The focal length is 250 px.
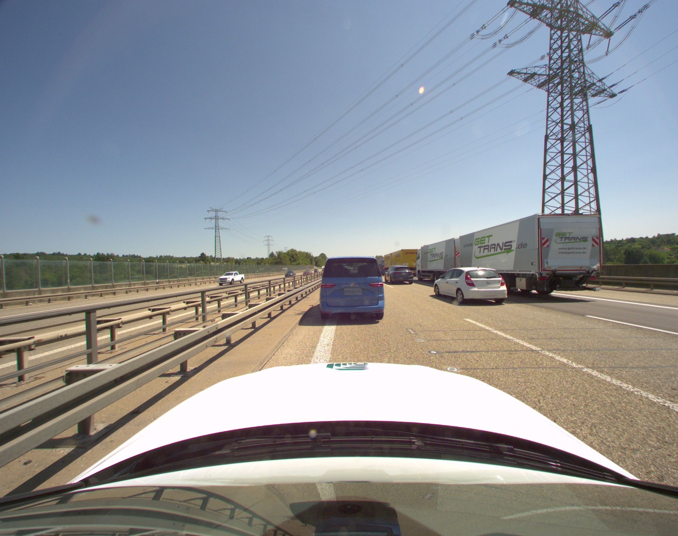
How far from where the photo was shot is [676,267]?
1299 centimetres

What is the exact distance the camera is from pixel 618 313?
7652 mm

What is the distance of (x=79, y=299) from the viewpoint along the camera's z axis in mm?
22313

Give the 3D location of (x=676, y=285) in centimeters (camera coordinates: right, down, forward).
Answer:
(1711, 95, 1305)

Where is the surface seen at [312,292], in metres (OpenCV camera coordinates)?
(-1.88, 1.54, 15.09)

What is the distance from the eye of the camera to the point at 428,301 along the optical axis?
36.5ft

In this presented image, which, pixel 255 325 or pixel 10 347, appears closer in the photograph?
pixel 10 347

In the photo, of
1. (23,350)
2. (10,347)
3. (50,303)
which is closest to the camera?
(10,347)

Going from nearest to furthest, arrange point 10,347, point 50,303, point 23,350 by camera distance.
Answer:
point 10,347, point 23,350, point 50,303

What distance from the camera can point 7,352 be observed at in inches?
140

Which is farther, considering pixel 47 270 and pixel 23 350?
pixel 47 270

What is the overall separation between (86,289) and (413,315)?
29.7 m

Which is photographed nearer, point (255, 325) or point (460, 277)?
point (255, 325)

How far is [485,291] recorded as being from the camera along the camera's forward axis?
9684mm

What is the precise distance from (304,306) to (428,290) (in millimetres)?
9724

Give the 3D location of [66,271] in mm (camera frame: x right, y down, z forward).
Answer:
(-23697, 427, 21641)

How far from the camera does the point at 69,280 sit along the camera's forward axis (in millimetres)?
21703

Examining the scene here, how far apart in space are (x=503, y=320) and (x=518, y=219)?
7153 millimetres

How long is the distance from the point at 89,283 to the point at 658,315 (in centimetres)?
3644

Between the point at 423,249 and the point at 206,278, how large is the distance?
35.5m

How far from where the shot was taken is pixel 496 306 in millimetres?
9477

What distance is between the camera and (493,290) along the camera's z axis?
9674mm

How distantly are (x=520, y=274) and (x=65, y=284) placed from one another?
33.7 meters
